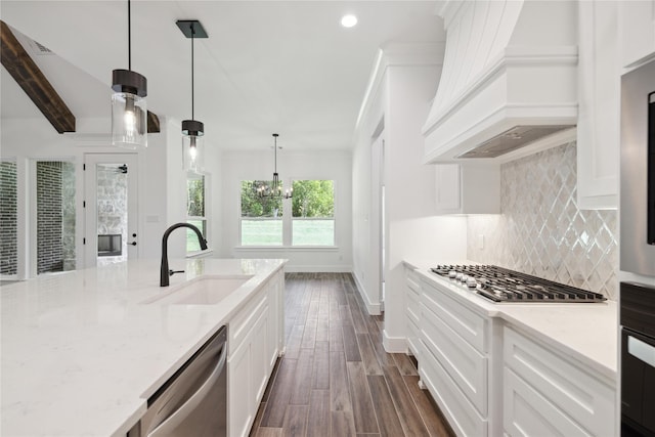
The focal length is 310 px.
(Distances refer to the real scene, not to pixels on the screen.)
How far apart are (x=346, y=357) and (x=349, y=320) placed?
104cm

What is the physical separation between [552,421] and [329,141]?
598 cm

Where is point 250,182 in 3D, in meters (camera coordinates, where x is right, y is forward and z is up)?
(-1.86, 7.54, 0.86)

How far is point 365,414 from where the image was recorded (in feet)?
6.70

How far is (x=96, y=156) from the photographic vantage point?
502 cm

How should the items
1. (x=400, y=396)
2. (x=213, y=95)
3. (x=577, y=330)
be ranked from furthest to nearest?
1. (x=213, y=95)
2. (x=400, y=396)
3. (x=577, y=330)

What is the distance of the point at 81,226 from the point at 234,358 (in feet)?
16.5

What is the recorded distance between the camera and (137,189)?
16.3 feet

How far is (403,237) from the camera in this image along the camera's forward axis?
9.93 ft

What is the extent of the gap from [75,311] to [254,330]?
85 centimetres

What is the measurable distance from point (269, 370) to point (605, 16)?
2676 mm

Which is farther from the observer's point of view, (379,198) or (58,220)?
(58,220)

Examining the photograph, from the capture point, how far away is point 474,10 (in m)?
1.98

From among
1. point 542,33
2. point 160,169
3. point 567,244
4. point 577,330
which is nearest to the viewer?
point 577,330

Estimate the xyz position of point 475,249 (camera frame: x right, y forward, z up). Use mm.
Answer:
(1347, 2857, -280)

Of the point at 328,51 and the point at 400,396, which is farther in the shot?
the point at 328,51

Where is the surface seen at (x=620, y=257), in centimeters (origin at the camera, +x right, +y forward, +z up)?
(71, 76, -9)

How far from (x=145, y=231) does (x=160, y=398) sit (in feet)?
15.9

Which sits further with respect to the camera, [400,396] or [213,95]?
[213,95]

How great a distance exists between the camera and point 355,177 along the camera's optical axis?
6445 mm

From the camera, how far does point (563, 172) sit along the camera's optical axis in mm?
1784

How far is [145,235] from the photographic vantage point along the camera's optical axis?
494 centimetres

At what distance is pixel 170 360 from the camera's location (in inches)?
32.6
